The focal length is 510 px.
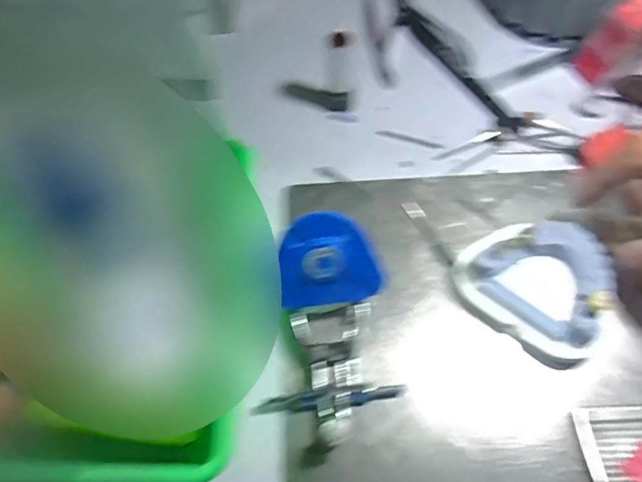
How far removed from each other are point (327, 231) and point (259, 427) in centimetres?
11.0

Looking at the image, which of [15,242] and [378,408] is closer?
[15,242]

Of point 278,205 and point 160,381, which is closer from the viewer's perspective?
point 160,381

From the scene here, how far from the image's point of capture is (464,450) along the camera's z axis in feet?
0.874

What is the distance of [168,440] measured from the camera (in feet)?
0.790

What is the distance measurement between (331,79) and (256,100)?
57 mm

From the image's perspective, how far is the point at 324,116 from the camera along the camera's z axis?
367 mm

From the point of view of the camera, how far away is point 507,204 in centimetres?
32.6

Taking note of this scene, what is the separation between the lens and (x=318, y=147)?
35.6cm

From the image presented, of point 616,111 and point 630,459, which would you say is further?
point 616,111

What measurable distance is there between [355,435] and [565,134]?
239 mm

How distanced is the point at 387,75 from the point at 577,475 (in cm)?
27.8

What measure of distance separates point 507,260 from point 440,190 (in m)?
0.069

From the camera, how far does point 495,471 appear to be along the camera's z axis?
259 millimetres

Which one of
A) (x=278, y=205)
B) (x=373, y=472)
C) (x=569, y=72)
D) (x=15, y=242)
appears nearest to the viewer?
(x=15, y=242)

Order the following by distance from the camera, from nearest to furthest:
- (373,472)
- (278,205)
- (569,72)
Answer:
(373,472) < (278,205) < (569,72)

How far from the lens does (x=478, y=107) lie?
36.1 centimetres

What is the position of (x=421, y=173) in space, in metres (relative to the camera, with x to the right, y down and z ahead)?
(0.067, -0.045, 0.342)

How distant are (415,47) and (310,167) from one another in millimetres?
132

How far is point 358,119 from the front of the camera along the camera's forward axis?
0.362 meters

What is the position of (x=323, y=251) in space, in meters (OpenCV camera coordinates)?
(0.001, 0.005, 0.269)

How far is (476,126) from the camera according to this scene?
35.6cm

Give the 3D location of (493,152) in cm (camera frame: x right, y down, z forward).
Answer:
(11.6, -5.9, 34.6)
